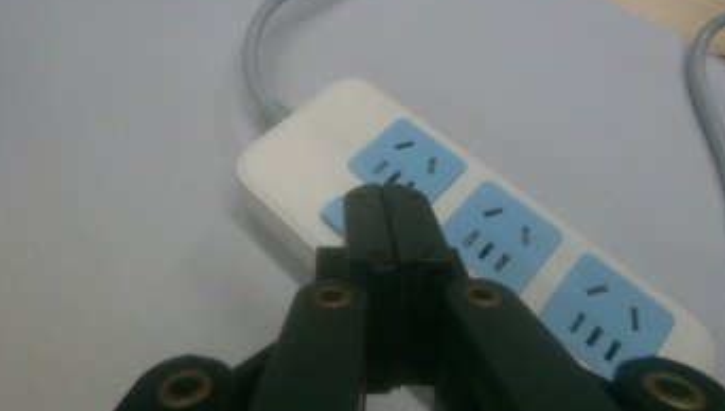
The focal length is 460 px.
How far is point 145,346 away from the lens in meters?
0.168

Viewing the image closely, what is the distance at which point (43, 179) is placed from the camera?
197 millimetres

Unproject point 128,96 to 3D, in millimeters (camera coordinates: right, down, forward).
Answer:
(-116, -54, 221)

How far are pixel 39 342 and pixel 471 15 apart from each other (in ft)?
0.860

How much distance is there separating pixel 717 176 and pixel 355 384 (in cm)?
23.9

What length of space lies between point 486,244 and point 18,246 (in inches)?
7.29

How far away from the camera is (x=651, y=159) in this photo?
225 millimetres

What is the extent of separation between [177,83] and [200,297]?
0.113m

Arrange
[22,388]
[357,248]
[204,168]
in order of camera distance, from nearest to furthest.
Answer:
[357,248] < [22,388] < [204,168]

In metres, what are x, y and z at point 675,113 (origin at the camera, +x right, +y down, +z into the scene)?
(0.159, -0.047, 0.239)

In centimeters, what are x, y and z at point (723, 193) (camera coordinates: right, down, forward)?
(16.5, -0.6, 21.8)

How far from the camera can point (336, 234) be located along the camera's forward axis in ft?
0.534

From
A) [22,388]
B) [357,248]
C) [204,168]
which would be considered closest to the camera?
[357,248]

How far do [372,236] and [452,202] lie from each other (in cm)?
8.5

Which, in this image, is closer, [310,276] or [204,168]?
[310,276]

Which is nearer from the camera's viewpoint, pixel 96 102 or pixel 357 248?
pixel 357 248

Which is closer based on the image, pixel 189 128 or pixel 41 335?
pixel 41 335

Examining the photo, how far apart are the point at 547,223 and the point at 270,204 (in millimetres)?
101

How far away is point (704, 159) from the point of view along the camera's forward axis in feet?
0.743

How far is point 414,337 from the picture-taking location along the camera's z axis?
0.083m

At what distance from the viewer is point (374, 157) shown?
17.8 cm

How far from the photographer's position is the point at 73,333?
0.551 feet

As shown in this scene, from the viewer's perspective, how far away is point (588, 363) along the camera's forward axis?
147 mm
